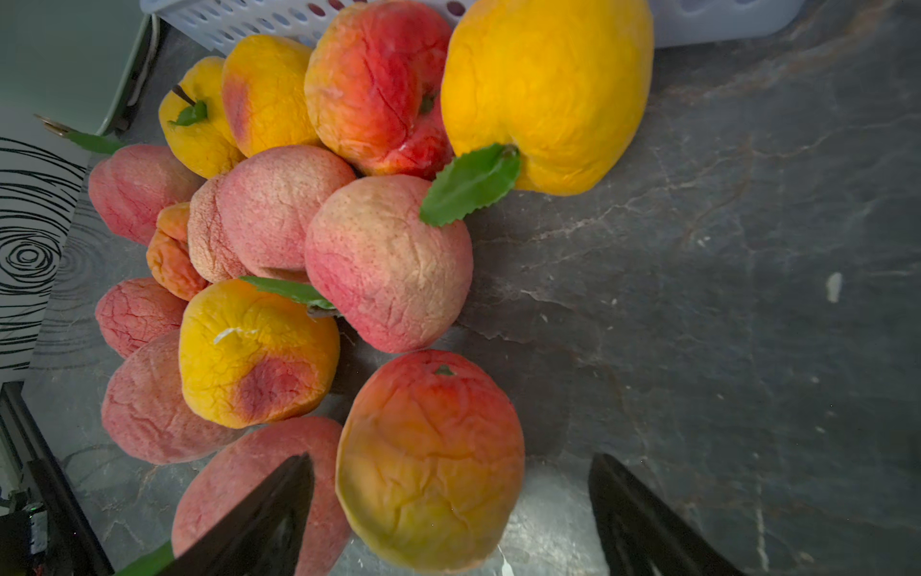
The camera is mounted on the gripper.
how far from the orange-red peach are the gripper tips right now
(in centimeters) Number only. 1.0
